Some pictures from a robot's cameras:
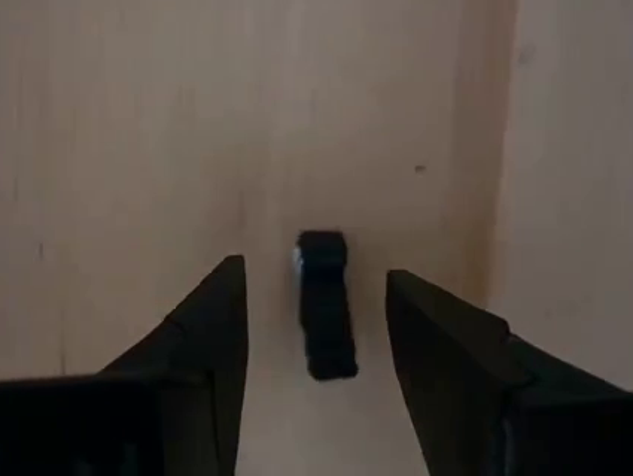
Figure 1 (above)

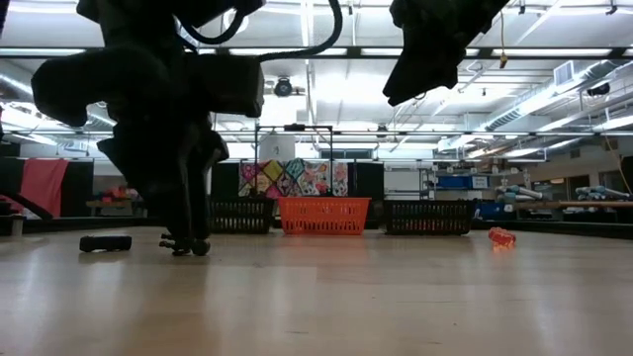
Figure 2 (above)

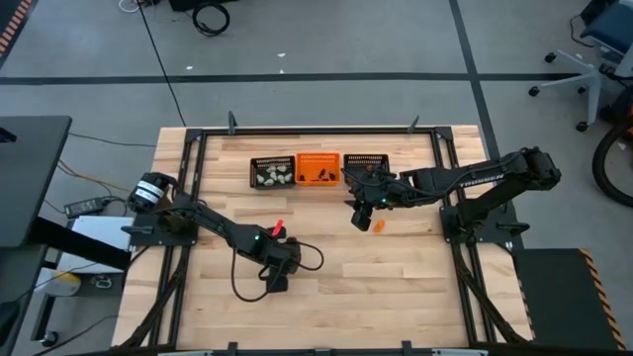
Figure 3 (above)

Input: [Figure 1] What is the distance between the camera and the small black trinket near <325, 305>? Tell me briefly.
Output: Roughly 5 inches.
